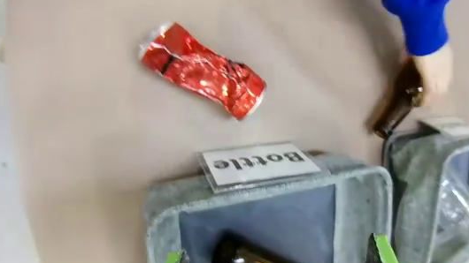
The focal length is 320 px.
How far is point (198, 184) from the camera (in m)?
0.315
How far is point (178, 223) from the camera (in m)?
0.349
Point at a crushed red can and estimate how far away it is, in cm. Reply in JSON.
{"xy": [173, 54], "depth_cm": 29.4}
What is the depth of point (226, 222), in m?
0.371
